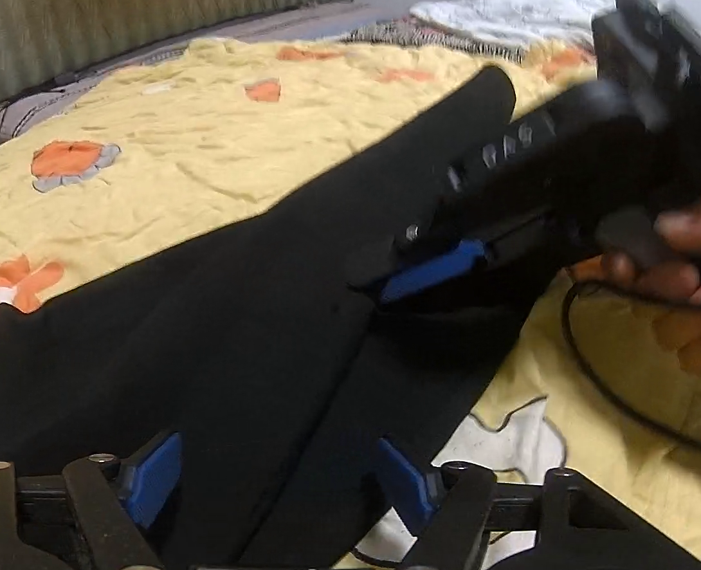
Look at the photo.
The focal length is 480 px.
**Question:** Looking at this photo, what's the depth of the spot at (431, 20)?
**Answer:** 1041 millimetres

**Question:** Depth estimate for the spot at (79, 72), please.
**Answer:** 1190 millimetres

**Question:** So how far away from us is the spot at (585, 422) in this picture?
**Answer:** 181 millimetres

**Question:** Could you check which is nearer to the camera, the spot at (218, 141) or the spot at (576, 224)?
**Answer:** the spot at (576, 224)

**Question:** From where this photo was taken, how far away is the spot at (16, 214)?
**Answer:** 369 millimetres

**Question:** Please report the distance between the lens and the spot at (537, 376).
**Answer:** 202 millimetres

